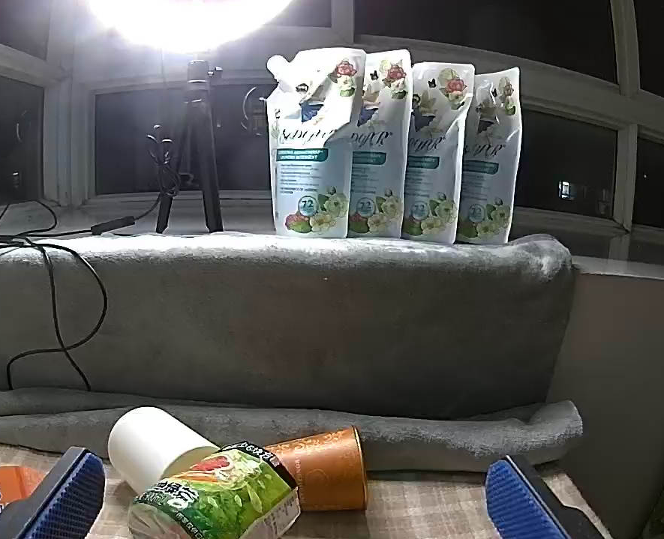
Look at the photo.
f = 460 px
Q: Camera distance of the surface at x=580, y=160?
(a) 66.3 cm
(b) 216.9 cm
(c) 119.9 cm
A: c
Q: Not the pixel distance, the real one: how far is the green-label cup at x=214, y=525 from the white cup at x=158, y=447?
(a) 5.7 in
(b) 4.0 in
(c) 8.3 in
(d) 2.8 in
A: b
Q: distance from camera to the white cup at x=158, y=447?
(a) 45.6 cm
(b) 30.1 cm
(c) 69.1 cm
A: b
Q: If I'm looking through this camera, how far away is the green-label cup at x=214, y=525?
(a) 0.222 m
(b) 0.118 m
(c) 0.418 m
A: a
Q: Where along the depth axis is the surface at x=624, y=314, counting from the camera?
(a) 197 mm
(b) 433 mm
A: b
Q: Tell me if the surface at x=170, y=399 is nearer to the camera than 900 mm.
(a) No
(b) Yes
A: b
